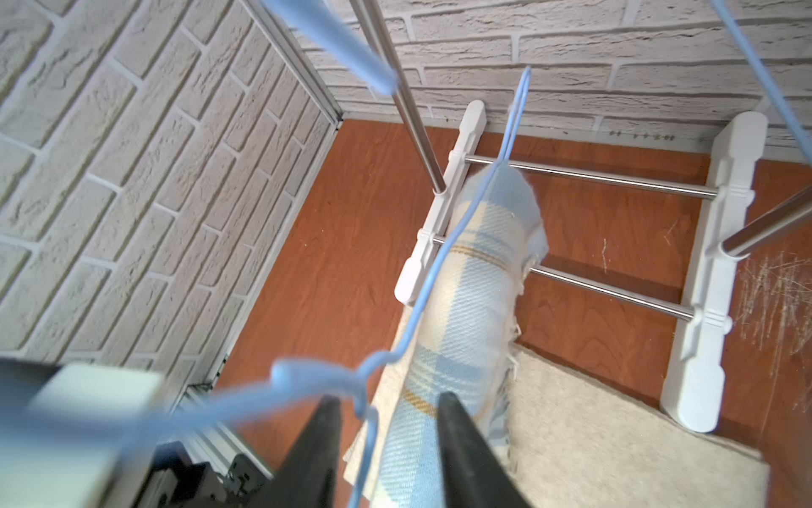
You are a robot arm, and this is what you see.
Operator: How far across, left or right, is the scarf near (475, 272) from the jaws in mm?
Robot: 68 to the right
Operator: Please report the distance between the lens and the scarf near (475, 272). Give it in mm. Number only.
Robot: 238
